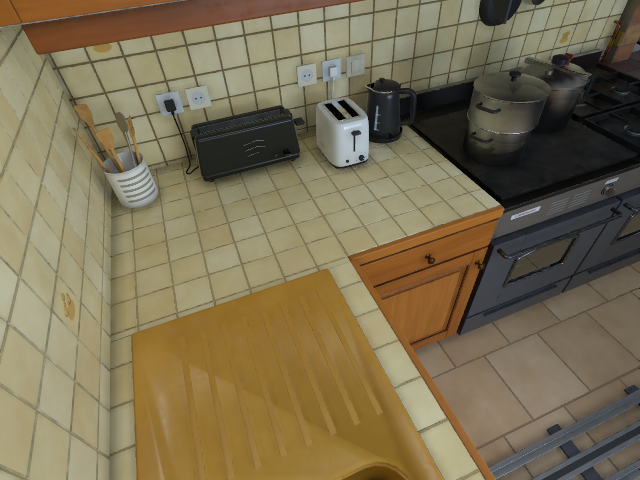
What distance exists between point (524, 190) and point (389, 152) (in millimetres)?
530

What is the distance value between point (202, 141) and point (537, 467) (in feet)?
6.01

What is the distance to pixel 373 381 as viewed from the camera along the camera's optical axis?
0.88 m

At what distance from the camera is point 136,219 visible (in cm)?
135.6

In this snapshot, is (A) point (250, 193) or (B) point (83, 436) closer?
(B) point (83, 436)

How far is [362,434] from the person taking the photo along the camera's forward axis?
799 millimetres

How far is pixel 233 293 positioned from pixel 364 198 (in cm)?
58.3

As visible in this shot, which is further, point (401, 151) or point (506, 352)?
point (506, 352)

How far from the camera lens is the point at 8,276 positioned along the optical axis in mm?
649

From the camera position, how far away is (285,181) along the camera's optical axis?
147.2 cm

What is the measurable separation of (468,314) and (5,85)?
1798 mm

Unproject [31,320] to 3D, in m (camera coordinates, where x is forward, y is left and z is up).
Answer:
(0.676, 0.515, -0.144)

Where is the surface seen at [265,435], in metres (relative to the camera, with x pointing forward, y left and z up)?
(0.808, 0.116, -0.418)

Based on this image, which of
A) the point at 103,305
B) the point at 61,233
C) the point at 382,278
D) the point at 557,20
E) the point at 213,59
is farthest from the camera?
the point at 557,20

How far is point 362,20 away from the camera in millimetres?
1501

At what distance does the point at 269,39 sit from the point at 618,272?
2.29m

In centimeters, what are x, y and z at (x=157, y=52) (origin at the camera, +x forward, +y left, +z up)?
(131.3, 56.4, 65.0)

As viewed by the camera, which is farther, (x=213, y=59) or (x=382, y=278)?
(x=213, y=59)

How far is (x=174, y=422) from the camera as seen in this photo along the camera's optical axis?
837 mm

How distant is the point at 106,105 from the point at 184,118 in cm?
26.8

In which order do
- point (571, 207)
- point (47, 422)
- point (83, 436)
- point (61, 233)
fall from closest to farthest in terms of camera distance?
point (47, 422) < point (83, 436) < point (61, 233) < point (571, 207)

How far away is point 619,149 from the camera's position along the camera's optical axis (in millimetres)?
1507

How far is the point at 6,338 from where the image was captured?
594 millimetres
